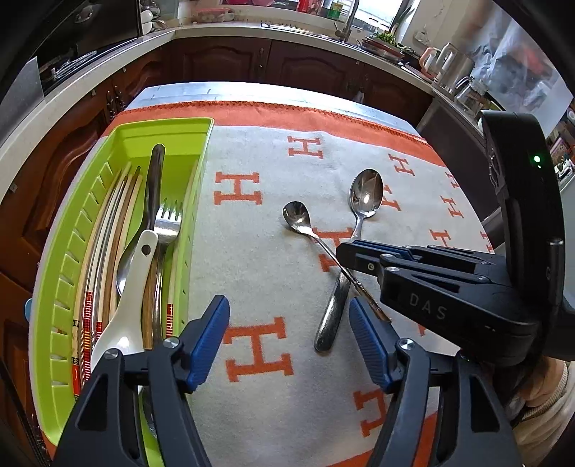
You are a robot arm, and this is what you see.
(1) Point to the H-patterned cloth.
Solution: [251, 150]
(2) Would you say the fork lies more than 0.31 m from where the camera is?
Solution: Nope
(3) At which pixel can you see a white ceramic spoon, and how far away, in m?
Solution: [123, 312], 0.113 m
(4) Find a green tray. Give the pixel, then the depth in m.
Solution: [118, 136], 0.168 m
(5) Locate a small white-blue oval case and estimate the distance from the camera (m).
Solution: The camera can't see the small white-blue oval case from here.
